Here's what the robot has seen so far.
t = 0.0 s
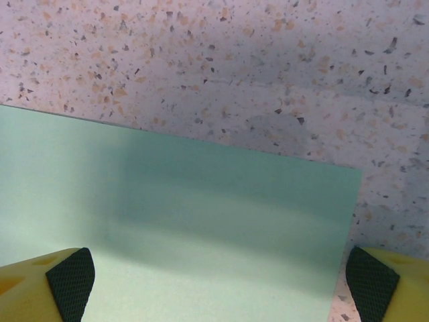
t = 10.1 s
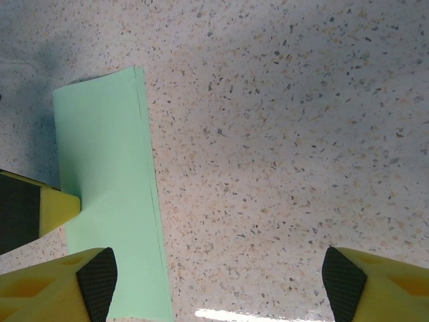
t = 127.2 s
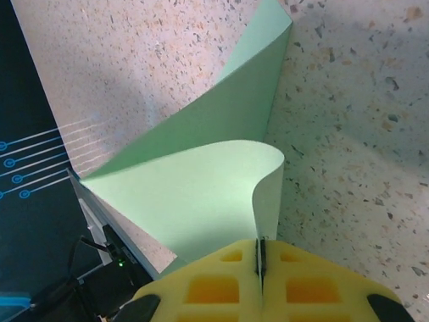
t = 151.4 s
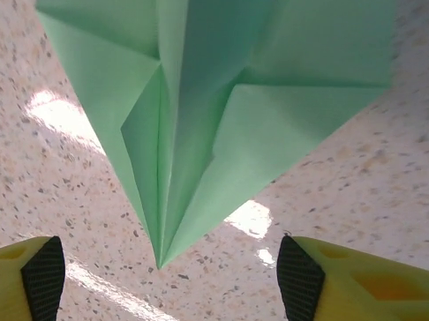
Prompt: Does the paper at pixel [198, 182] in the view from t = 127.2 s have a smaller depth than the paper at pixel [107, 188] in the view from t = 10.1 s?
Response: yep

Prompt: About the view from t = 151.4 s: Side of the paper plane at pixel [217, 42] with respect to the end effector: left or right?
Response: right

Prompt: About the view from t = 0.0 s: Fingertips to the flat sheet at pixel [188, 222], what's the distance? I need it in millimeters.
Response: 19

